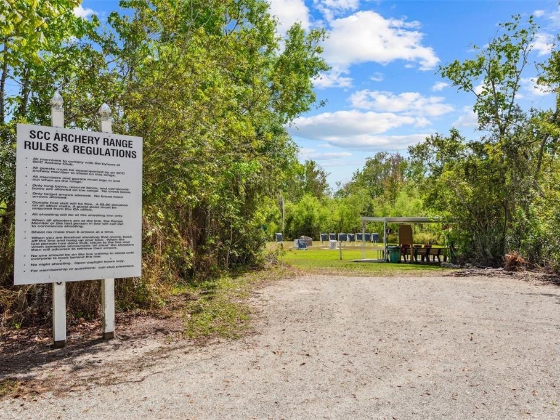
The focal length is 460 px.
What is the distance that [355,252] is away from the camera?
26.6 metres

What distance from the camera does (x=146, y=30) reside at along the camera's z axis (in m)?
7.65

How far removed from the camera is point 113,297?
6087mm

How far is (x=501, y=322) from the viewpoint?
7315mm

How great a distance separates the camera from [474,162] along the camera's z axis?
1719 centimetres

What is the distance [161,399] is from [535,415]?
3.19 metres

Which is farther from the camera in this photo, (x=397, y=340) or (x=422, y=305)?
(x=422, y=305)

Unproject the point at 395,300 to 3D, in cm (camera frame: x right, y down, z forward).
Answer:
(227, 177, 912)

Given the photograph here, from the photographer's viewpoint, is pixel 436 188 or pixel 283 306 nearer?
pixel 283 306

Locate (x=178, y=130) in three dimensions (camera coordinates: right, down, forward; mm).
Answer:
(-1617, -1266, 7380)

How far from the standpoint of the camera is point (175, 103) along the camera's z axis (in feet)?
23.5

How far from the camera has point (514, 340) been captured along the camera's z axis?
246 inches

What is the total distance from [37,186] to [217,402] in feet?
10.4

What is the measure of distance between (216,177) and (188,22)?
319 centimetres

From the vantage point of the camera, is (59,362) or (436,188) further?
(436,188)

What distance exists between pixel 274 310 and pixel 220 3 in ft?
19.0

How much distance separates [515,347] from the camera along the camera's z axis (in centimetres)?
597

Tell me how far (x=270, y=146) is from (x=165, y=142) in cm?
732

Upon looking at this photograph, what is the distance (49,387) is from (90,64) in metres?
4.93

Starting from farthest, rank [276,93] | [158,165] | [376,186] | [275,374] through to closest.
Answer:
[376,186], [276,93], [158,165], [275,374]

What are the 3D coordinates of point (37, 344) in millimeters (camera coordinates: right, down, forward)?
(-3048, 1690, 5758)

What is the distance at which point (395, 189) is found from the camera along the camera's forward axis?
49028 mm

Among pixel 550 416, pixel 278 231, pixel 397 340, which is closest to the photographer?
pixel 550 416
